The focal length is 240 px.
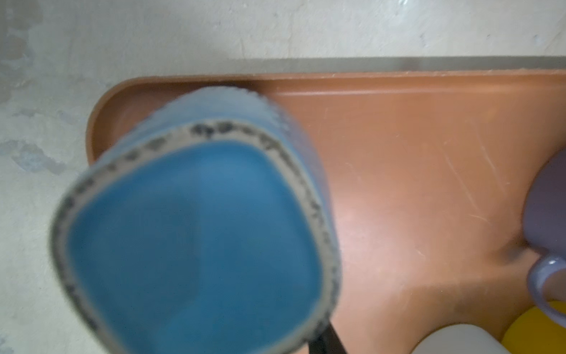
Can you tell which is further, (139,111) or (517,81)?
(517,81)

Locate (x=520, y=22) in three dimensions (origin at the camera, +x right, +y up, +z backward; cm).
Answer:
(14.8, 9.0, -15.4)

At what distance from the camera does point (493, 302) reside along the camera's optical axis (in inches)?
7.51

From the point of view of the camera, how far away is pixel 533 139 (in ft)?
0.549

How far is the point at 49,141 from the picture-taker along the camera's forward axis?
134 millimetres

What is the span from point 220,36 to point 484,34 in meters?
0.161

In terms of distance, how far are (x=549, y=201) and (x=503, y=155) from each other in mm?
40

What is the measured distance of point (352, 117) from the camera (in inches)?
5.86

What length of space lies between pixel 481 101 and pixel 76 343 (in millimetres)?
307

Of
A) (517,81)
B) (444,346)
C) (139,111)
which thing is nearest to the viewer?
(139,111)

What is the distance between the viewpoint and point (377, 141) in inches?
6.06

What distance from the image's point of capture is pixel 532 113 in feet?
0.536

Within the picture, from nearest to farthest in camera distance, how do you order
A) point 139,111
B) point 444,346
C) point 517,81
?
point 139,111 < point 517,81 < point 444,346

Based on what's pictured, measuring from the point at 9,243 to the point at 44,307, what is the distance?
44 millimetres

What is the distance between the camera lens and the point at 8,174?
13.4 centimetres

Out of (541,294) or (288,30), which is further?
(541,294)

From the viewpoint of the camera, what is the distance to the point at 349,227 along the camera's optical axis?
16.3 centimetres

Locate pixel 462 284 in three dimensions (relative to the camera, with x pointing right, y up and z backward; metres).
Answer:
(0.136, -0.076, -0.184)

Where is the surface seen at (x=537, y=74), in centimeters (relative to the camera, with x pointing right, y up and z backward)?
(15.3, 5.7, -14.8)

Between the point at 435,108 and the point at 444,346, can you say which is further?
the point at 444,346

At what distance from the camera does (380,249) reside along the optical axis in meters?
0.169

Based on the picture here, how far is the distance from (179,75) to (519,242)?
25.6cm

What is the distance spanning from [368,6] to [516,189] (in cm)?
15.8
